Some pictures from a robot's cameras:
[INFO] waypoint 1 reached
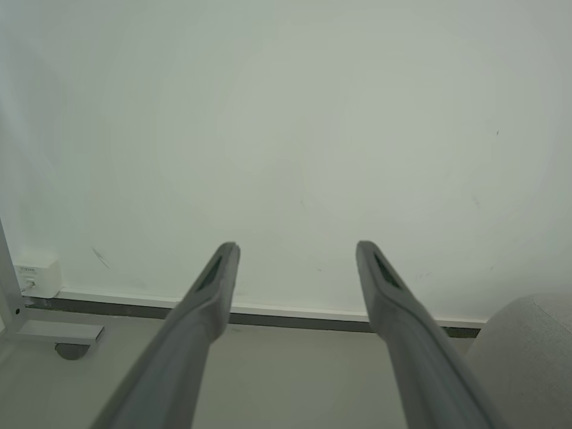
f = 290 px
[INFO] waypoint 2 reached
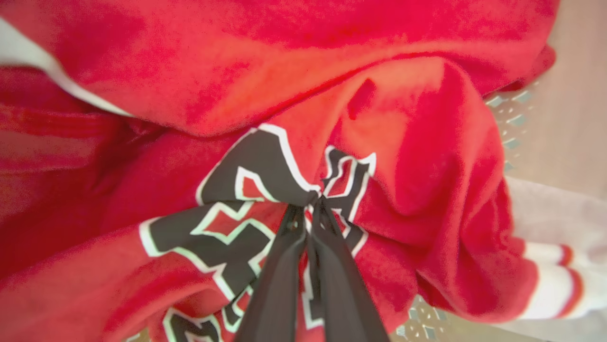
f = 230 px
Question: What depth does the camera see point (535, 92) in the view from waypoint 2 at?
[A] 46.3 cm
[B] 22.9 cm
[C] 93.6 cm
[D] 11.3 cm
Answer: D

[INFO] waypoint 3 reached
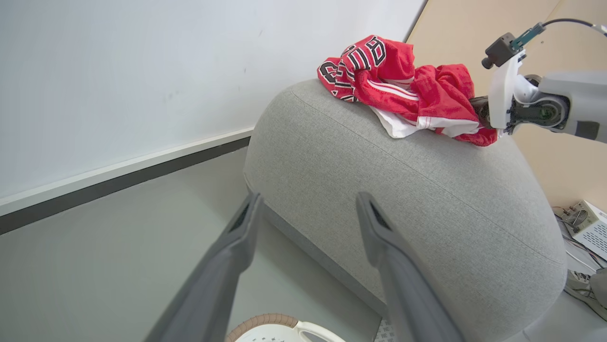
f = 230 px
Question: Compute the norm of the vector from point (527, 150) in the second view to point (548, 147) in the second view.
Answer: 0.9 cm

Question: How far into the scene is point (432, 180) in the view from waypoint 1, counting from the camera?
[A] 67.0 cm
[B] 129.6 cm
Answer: A

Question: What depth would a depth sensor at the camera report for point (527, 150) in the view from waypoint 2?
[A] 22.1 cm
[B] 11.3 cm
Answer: B

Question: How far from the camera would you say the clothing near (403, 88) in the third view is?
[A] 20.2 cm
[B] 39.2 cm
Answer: B

